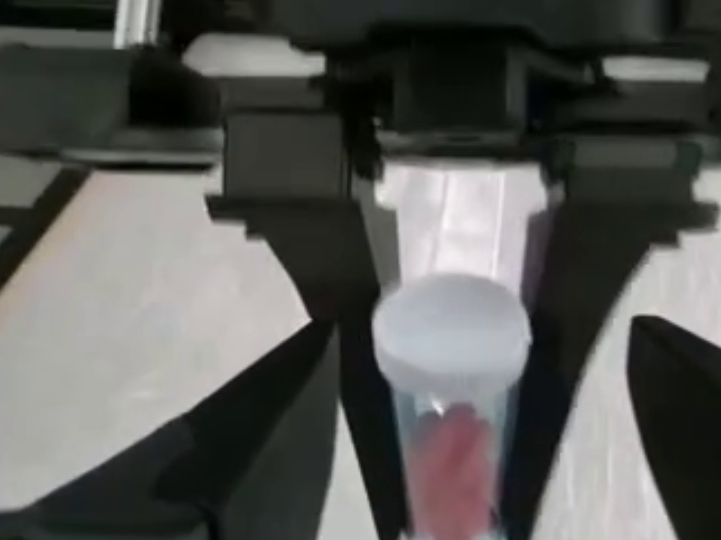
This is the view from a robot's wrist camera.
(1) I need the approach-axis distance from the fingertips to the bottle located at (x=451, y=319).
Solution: The bottle located at (x=451, y=319) is 1.3 cm ahead.
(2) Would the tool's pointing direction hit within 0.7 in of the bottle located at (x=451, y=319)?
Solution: yep
